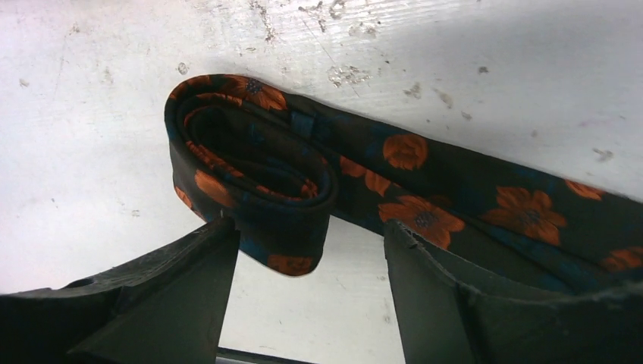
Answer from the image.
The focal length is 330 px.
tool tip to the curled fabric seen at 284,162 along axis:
4.2 cm
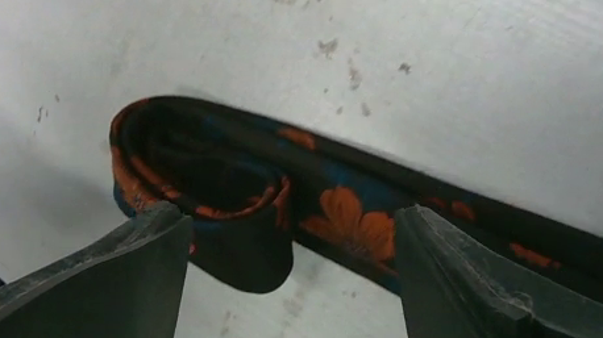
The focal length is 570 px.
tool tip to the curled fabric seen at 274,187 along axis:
4.5 cm
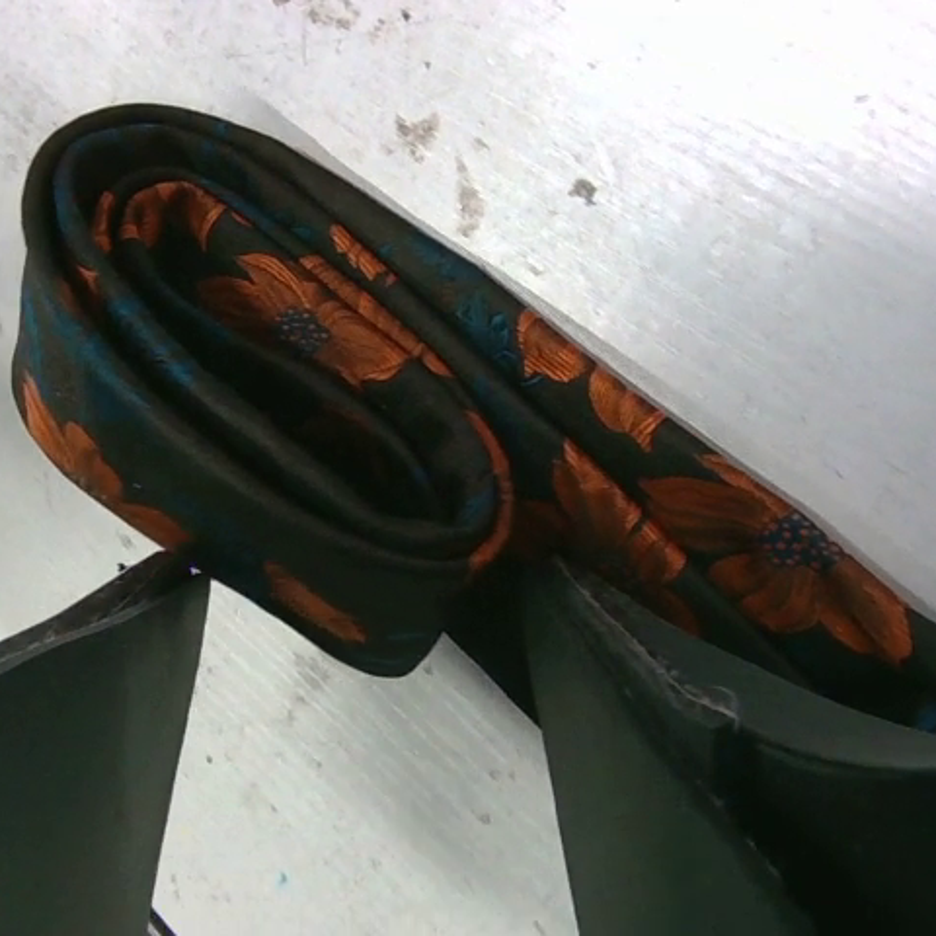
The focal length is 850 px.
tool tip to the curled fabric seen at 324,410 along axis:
1.5 cm
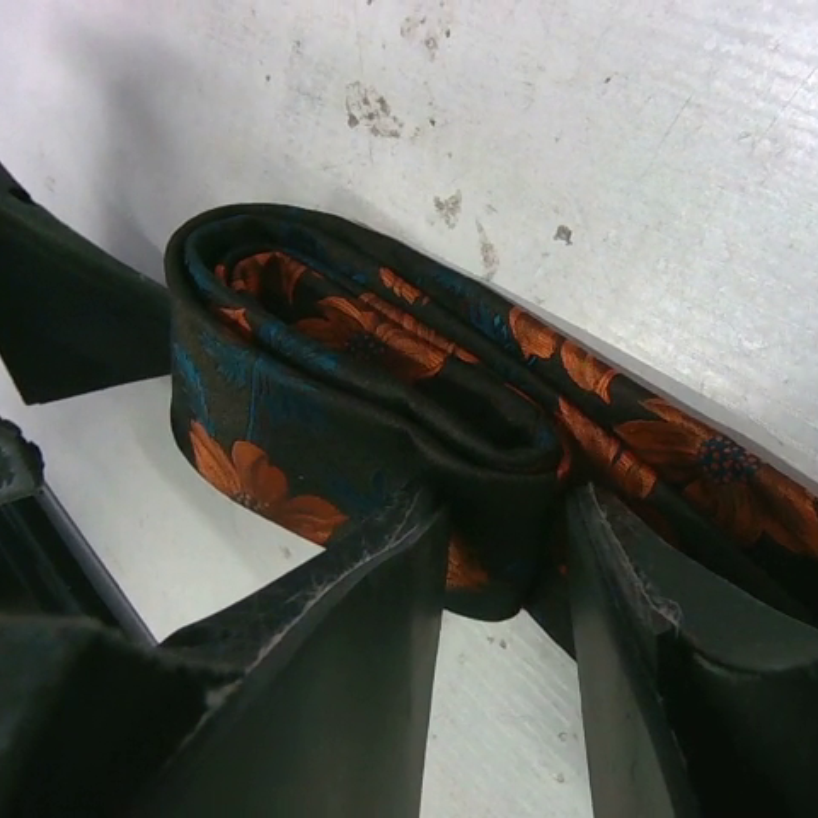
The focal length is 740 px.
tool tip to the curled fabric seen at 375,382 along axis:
1.5 cm
